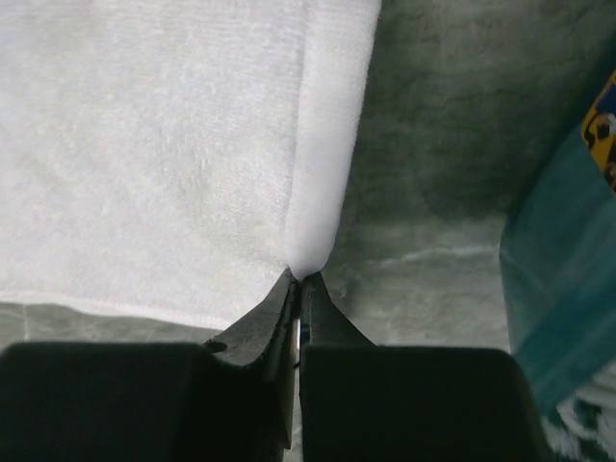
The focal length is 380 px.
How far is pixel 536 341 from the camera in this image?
9.6 cm

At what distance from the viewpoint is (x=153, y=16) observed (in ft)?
0.375

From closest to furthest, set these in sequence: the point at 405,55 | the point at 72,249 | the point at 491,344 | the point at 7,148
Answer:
the point at 405,55 < the point at 7,148 < the point at 72,249 < the point at 491,344

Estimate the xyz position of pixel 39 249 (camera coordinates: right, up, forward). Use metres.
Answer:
(-0.137, -0.010, 0.186)

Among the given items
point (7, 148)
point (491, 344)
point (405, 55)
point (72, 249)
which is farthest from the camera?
point (491, 344)

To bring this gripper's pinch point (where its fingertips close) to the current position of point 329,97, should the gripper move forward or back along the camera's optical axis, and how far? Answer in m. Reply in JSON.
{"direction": "back", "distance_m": 0.025}

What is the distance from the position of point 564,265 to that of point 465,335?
0.129 m

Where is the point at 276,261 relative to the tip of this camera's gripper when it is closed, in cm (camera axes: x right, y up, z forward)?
(-1.3, 0.4, 2.6)

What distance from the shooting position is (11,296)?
218 millimetres

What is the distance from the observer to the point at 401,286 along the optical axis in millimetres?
191

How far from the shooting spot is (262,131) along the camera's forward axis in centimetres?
13.6

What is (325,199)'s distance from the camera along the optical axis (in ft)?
0.496

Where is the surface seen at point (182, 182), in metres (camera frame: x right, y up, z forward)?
(-0.054, 0.019, 0.154)

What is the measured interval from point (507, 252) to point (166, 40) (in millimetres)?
143

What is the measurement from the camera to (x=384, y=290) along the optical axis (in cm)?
19.3

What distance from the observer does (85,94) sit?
0.434ft

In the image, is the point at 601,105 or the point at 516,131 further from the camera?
the point at 516,131

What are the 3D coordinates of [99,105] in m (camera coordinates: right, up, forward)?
(-0.078, 0.045, 0.135)

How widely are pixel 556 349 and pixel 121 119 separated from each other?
154 millimetres

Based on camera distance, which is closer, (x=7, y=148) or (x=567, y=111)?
(x=567, y=111)

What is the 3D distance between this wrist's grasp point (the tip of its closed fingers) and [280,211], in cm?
2.9

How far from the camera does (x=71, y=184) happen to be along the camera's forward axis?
159mm

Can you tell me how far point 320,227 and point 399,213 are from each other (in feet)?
0.113

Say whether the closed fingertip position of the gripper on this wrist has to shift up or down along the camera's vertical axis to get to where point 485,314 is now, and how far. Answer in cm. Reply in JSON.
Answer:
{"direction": "down", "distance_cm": 2.7}

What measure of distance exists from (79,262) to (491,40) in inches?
7.97

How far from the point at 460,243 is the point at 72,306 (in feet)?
0.710

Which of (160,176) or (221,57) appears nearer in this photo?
(221,57)
